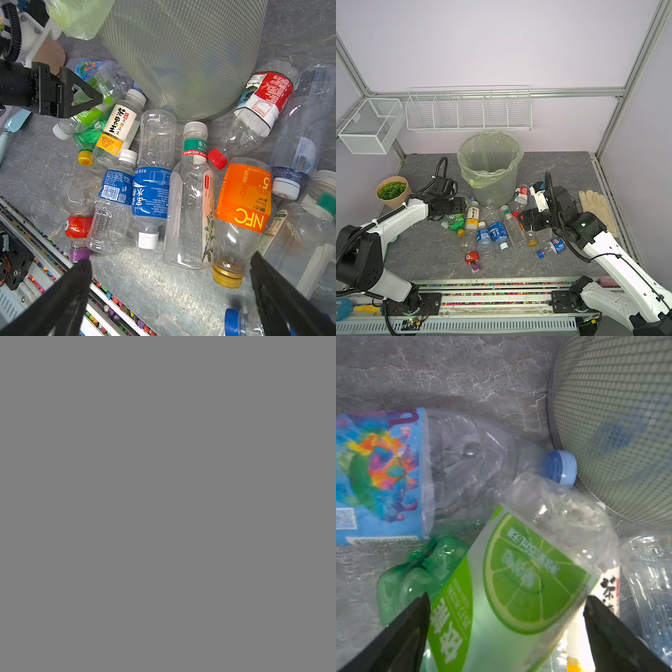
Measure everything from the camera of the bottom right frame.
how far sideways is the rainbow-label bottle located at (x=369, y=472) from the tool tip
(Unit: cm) Left 7.0 cm
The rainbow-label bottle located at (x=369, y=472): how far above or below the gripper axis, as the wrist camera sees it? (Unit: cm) Up 5.5 cm
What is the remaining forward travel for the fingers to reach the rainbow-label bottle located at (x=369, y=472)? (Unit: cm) 3.6 cm
